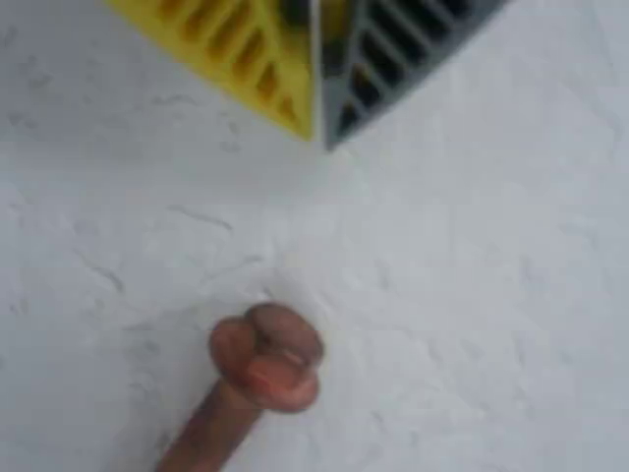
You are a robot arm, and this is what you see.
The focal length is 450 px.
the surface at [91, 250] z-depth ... 13.5 cm
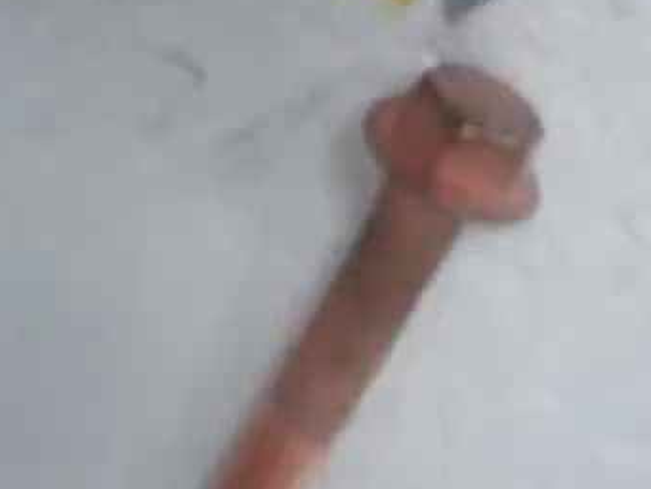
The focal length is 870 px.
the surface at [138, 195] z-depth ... 17.9 cm
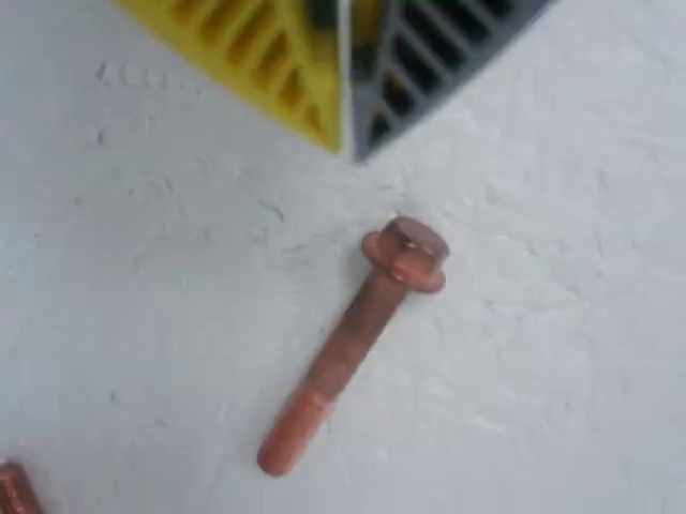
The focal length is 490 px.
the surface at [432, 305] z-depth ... 18.9 cm
